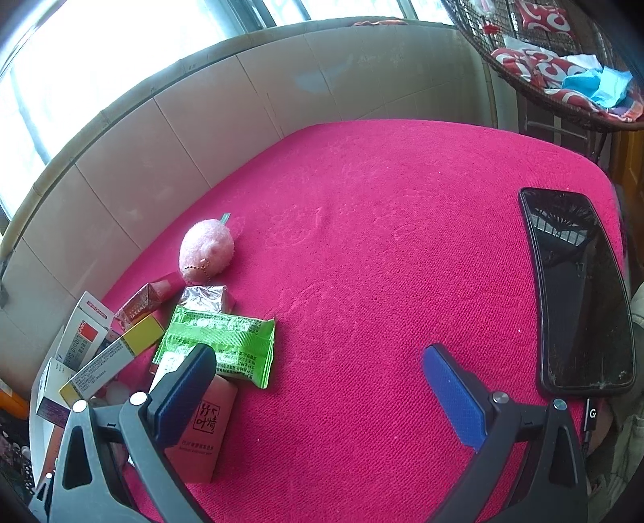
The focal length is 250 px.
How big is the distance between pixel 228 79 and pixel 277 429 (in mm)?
580

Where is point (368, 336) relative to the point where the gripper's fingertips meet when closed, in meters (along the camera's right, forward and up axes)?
(0.027, 0.010, 0.000)

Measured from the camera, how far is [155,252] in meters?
0.371

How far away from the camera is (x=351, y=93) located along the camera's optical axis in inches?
22.15

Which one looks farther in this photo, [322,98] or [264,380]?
[322,98]

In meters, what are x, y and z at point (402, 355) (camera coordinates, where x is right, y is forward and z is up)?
(0.045, 0.124, -0.044)

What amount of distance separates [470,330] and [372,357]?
5.7 centimetres

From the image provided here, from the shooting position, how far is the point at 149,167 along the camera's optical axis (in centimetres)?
36.3

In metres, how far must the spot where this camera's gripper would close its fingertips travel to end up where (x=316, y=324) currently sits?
0.029

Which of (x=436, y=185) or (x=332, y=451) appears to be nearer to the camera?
(x=332, y=451)

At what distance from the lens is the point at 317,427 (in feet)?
0.372

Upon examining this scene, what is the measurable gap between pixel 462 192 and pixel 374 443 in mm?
202

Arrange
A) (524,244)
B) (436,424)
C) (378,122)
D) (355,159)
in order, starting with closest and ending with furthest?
(436,424) → (524,244) → (355,159) → (378,122)

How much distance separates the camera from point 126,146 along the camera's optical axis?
0.314 m

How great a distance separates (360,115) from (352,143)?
0.397 m

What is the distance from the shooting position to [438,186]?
201 mm

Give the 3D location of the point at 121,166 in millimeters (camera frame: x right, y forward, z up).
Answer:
(-373, 326, 202)

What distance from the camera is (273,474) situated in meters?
0.100

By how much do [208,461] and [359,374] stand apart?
0.105 meters

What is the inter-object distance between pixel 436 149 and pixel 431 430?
10.99 inches

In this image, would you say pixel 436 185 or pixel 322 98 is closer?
pixel 436 185

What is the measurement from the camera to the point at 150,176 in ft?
1.227

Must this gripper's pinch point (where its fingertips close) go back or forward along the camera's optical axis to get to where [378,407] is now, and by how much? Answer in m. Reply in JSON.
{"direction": "back", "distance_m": 0.020}

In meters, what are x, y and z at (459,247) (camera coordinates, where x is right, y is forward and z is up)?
(0.098, 0.152, 0.018)

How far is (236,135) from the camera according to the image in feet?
1.467

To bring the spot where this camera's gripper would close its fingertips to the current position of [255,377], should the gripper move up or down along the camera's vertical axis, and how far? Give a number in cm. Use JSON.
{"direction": "down", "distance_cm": 2.6}

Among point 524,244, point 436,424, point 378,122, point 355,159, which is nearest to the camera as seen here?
point 436,424
